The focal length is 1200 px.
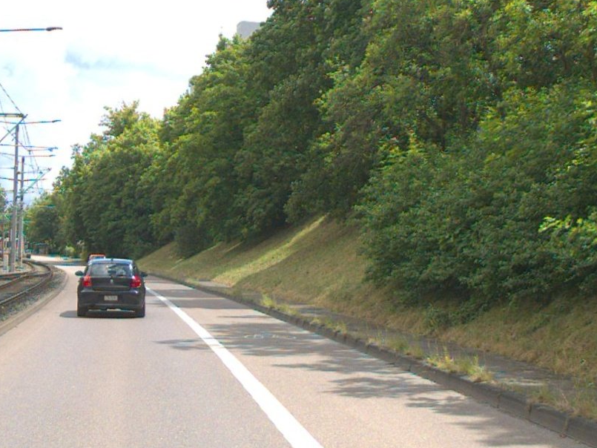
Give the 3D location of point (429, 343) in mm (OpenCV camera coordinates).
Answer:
(2097, 1843, 19655)

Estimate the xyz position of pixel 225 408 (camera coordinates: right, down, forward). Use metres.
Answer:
(-0.74, 1.80, 12.18)

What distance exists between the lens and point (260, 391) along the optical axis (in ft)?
45.2

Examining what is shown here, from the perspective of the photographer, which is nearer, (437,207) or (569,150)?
(569,150)

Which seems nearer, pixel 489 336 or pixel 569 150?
pixel 569 150

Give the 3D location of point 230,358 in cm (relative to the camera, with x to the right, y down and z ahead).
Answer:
(-103, 195, 1808)

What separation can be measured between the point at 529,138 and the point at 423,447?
13.3 metres

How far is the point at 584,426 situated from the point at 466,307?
10.7 metres

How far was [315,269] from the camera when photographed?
4249 cm

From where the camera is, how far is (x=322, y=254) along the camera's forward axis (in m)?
47.3

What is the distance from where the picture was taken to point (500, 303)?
68.4ft

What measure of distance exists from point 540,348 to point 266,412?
5.96 m

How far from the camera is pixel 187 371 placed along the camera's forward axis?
1609 centimetres

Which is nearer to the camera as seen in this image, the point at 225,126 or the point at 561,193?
the point at 561,193

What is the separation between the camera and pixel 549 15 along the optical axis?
66.6 ft

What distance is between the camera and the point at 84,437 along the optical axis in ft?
33.1

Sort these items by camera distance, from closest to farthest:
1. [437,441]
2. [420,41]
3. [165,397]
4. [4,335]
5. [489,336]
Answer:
[437,441]
[165,397]
[489,336]
[4,335]
[420,41]

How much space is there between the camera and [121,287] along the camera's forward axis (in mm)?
28675

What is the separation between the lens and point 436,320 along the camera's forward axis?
852 inches

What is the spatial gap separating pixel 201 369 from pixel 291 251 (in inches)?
1659

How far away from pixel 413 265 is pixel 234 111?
56527mm

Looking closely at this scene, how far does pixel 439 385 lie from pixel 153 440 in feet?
18.6

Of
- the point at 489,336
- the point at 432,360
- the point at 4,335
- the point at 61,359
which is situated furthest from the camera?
the point at 4,335
